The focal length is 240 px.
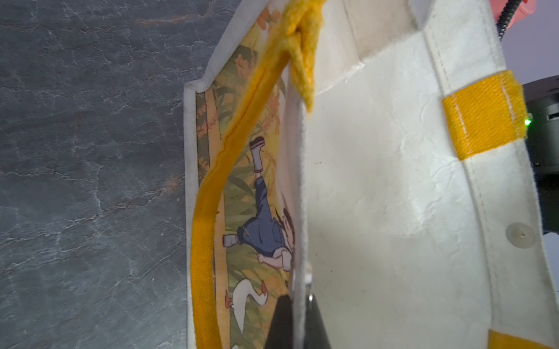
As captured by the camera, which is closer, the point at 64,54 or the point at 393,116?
the point at 393,116

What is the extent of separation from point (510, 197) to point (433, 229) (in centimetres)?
5.5

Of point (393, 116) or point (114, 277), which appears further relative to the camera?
point (114, 277)

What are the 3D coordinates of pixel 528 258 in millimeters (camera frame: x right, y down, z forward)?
(180, 57, 164)

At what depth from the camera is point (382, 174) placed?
7.55 inches

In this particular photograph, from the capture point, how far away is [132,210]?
9.33 inches

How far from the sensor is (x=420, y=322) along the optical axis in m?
0.18

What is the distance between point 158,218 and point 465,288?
0.919 feet

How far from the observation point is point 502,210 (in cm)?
17.2

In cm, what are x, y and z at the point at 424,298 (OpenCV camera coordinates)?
(11.7, 9.4, 18.9)

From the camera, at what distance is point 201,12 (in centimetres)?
29.5

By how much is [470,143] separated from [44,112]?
0.36 m

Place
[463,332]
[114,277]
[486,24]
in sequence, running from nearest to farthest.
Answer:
[486,24]
[463,332]
[114,277]

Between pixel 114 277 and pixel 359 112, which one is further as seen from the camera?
pixel 114 277

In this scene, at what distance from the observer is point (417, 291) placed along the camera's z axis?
7.48 inches

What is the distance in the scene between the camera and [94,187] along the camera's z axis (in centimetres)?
22.8

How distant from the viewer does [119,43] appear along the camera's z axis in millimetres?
254

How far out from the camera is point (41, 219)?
21.1 centimetres

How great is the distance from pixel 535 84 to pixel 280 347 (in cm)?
22.5

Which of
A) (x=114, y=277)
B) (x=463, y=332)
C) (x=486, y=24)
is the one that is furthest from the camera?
(x=114, y=277)

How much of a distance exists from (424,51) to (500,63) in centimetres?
5.0

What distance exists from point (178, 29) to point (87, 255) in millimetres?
240

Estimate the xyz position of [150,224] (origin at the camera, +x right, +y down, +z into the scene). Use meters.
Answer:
(-0.127, 0.046, 0.241)
